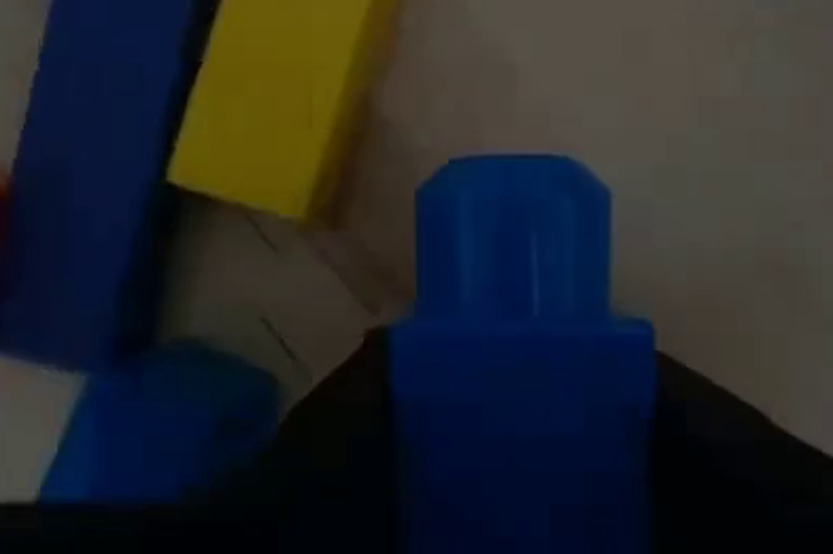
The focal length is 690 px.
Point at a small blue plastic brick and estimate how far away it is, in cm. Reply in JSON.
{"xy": [517, 368], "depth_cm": 8.3}
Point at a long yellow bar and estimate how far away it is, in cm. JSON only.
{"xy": [300, 39], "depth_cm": 11.1}
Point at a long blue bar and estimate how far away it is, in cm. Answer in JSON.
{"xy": [98, 145], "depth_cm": 11.4}
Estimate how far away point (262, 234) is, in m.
0.127
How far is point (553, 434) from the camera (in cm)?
8.2
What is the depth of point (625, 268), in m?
0.125
